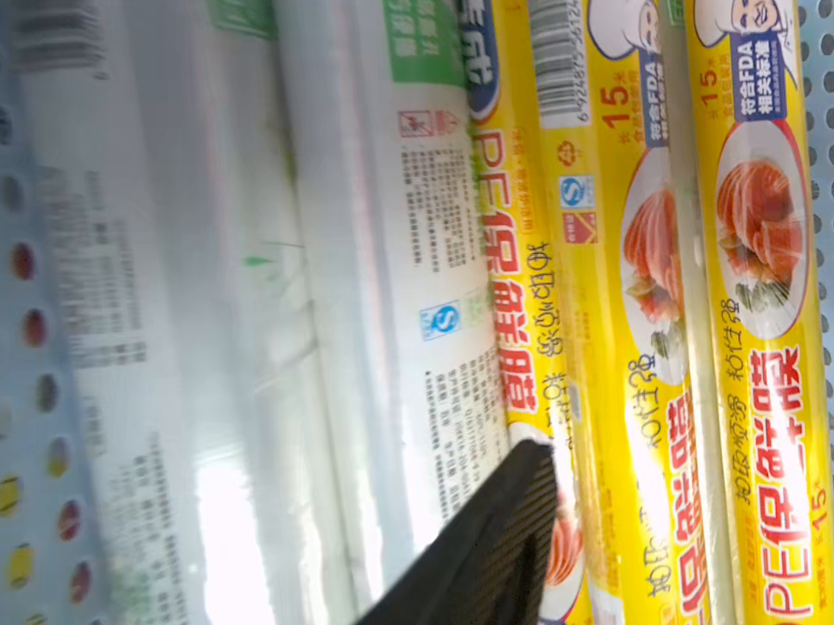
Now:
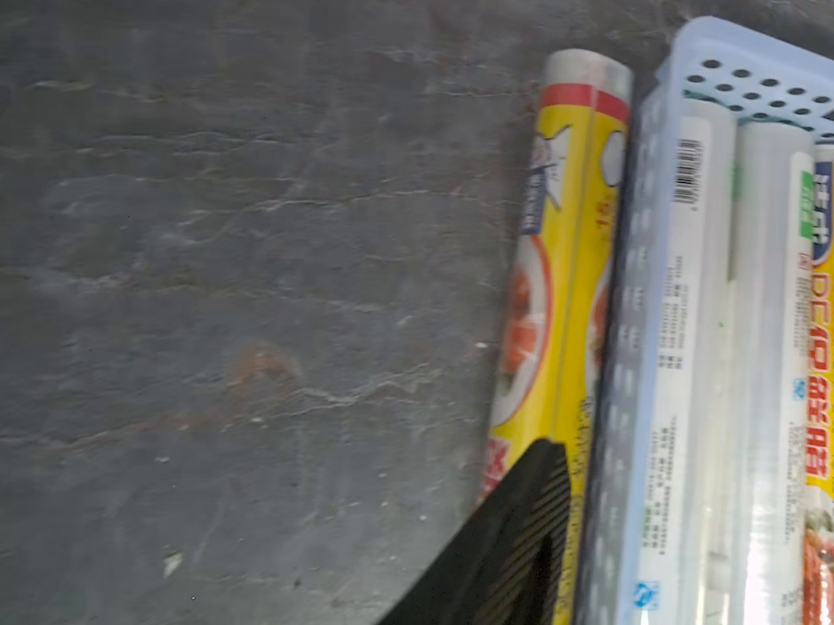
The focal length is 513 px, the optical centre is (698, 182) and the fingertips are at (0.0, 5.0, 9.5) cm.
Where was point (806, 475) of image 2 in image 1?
[507, 413]
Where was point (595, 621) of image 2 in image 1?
out of view
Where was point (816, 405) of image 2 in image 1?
[510, 321]
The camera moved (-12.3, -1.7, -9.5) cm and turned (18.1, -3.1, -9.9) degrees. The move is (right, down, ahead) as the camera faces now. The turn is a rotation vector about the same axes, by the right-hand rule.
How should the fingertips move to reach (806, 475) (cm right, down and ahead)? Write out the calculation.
In image 1: (507, 413)
Lens distortion: small
Corrected for the turn = (507, 413) rotated by (-18.1, 3.1, 9.9) degrees = (442, 593)
Disparity in x = 442 - 806 = -364 px
Pixels from centre = 442 - 698 = -256 px
Depth = (focal length * move right - pixels from centre * move ahead) / disparity = (513 * (-12.3) - (-256) * (-9.5)) / (-364) = (-6309.9 - 2432) / (-364) = -8741.9 / (-364) = 24.0 cm
Right of the camera: about 5.0 cm
Down from the camera: about 12.9 cm
Offset = (right, down, depth) - fingertips = (5.0, 12.9, 24.0) - (0.0, 5.0, 9.5) = (5.0, 7.9, 14.5) cm
Is that point where the fingertips would close? no
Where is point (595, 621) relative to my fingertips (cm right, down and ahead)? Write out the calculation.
In image 1: out of view, so can't triangulate
Estimated depth: about 18.1 cm
Right of the camera: about -3.7 cm
Down from the camera: about 14.6 cm
Offset = (right, down, depth) - fingertips = (-3.7, 14.6, 18.1) - (0.0, 5.0, 9.5) = (-3.7, 9.6, 8.6) cm
Is that point where the fingertips would close? no
